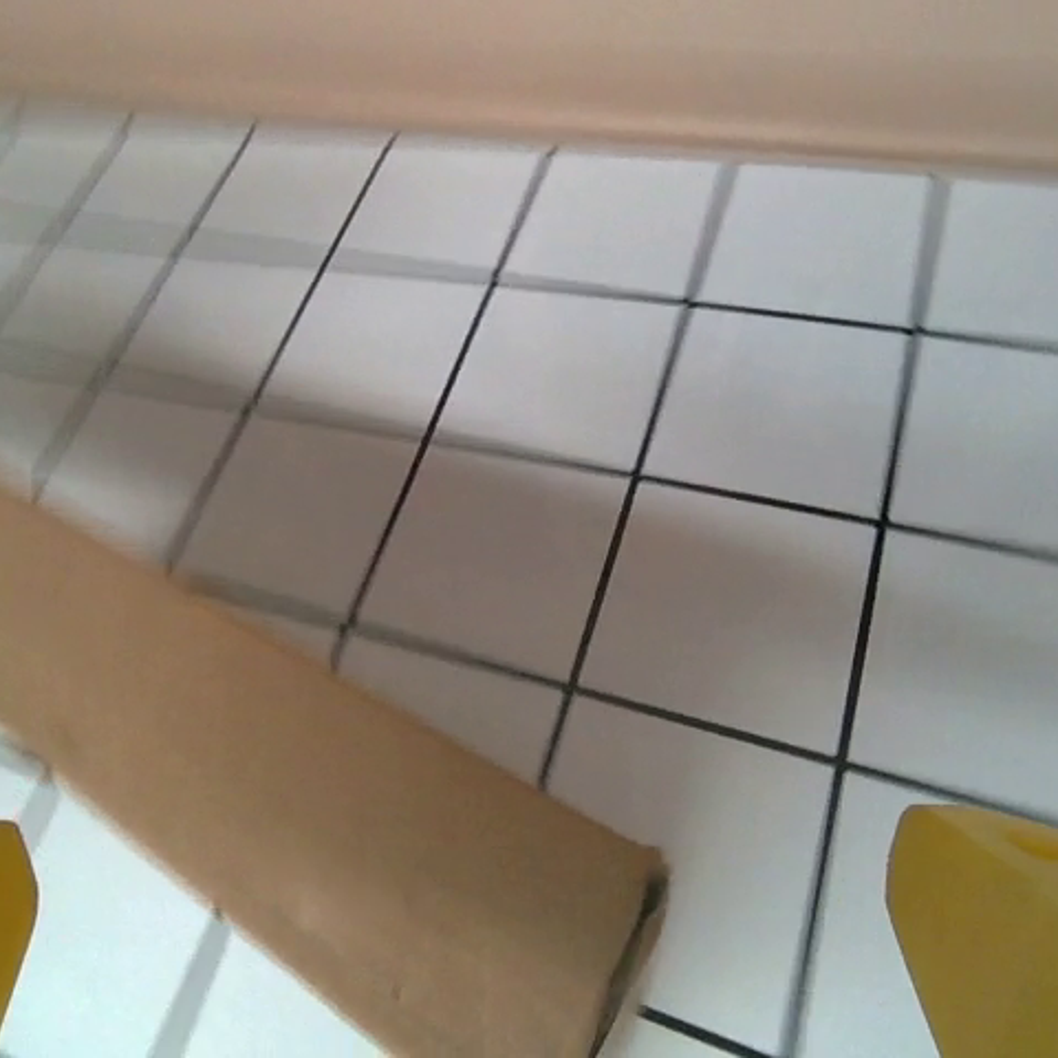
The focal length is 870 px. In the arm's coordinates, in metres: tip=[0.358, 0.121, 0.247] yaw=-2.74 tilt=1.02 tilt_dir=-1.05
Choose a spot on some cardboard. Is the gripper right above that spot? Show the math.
Cardboard: at (468, 915)
Going straight down, the gripper lands at: (532, 940)
Gap right in the image ≈ -0.011 m
Gap up in the image ≈ 0.004 m
Image right, in the arm's axes = (cos(yaw), sin(yaw)) = (cos(-2.74), sin(-2.74)) = (-0.920, -0.391)
Image up, in the arm's axes = (-sin(yaw), cos(yaw)) = (0.391, -0.920)
Move = gap right × image right + gap up × image up = -0.011 × (-0.920, -0.391) + 0.004 × (0.391, -0.920) = (0.012, 0.001) m
Goal = tip + move = (0.358, 0.121) + (0.012, 0.001) = (0.370, 0.122) m
Length of the move = √(0.012² + 0.001²) = 0.012 m
Lined up (within 0.02 m)? 0.012 < 0.02, so yes
